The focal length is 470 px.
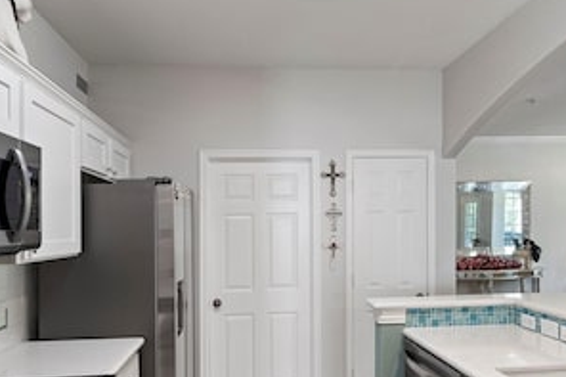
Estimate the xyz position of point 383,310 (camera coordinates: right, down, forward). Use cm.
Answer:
(56, 69, 258)

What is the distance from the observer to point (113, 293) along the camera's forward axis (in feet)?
8.30

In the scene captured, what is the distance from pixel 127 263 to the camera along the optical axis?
2.55 m

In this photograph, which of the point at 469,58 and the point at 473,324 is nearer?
the point at 473,324

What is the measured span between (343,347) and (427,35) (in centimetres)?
239

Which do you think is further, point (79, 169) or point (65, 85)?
point (65, 85)

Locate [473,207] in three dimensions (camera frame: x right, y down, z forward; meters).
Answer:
(2.42, 0.27, 6.02)

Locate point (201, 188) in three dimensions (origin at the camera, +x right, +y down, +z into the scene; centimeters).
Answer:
(-63, 2, 370)

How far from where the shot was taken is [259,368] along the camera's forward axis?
3689mm

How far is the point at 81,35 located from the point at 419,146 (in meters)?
2.63

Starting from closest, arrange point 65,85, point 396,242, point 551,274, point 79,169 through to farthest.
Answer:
1. point 79,169
2. point 65,85
3. point 396,242
4. point 551,274

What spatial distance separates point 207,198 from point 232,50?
1112mm

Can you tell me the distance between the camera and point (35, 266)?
2626 millimetres

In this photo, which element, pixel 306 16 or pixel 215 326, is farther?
pixel 215 326

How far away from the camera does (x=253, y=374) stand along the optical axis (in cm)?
368

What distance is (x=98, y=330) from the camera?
251cm

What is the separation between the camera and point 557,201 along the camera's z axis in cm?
631

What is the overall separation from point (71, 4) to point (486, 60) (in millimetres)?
2616

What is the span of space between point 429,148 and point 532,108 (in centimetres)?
148

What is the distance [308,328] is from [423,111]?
6.56 feet

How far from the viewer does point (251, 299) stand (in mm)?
3723

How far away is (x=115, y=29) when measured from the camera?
309 centimetres

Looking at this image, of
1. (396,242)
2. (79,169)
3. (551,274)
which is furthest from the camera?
(551,274)
